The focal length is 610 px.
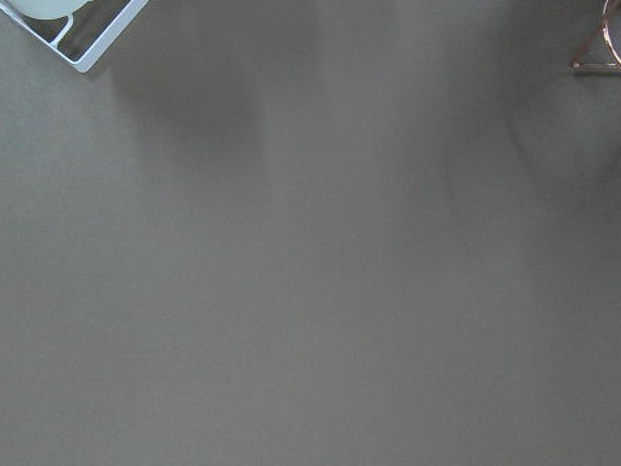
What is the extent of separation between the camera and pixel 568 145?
0.411 m

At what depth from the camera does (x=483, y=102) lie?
41.9 centimetres

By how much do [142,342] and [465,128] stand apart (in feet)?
0.856

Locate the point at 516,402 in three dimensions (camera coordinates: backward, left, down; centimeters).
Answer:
(-38.0, -12.9, 10.7)

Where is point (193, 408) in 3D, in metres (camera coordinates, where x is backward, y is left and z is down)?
(-0.388, 0.076, 0.114)

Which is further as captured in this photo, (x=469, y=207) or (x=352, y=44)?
(x=352, y=44)

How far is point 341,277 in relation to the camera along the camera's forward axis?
40.0 centimetres

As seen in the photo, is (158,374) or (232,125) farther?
(232,125)

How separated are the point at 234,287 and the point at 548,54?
0.874 ft

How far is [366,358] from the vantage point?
389mm

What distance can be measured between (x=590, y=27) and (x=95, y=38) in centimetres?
34.8

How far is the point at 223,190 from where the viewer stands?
416 mm

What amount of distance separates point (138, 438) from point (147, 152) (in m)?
0.193

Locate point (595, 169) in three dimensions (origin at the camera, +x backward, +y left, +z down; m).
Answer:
(-0.407, -0.188, -0.041)

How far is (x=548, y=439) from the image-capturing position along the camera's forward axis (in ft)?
1.228

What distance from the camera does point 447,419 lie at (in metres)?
0.379

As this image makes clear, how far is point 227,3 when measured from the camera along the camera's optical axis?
444mm

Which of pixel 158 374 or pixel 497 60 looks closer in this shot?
pixel 158 374

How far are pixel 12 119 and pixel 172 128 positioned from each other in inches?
4.65

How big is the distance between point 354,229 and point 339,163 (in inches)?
1.86

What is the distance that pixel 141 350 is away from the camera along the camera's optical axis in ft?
1.303
